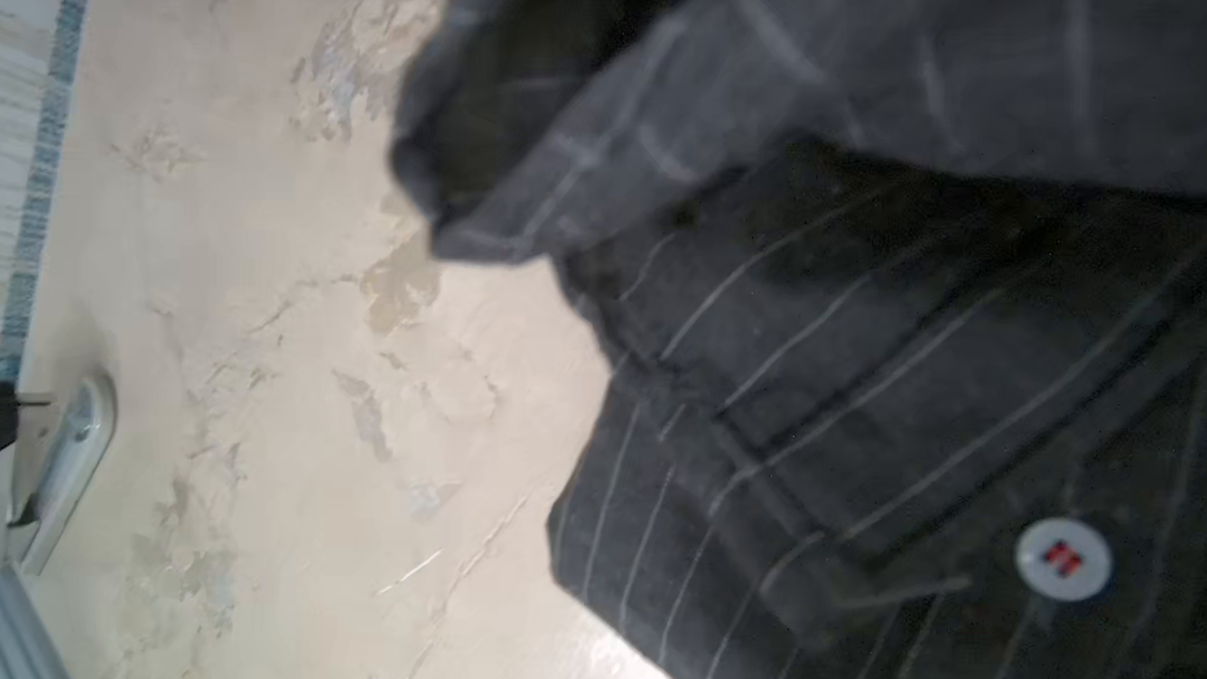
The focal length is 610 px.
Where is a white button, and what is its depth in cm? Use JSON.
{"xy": [1061, 550], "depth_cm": 9.1}
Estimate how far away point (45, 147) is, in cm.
42.7
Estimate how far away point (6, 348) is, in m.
0.461
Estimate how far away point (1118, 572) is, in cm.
8.8
